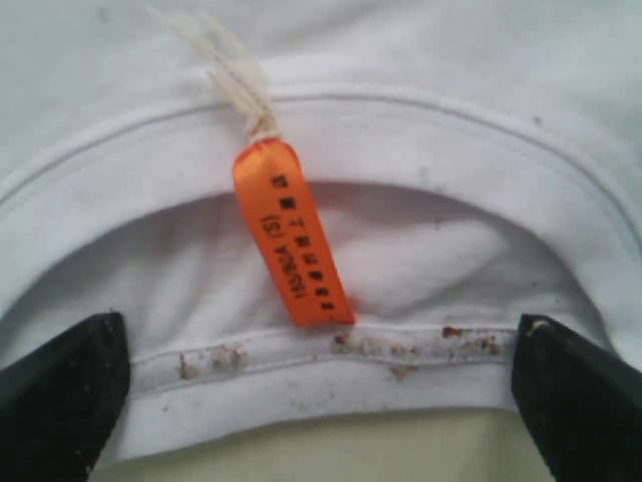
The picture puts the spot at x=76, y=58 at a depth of 9.9 cm.
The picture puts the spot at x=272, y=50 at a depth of 10.3 cm.
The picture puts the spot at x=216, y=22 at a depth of 9.9 cm.
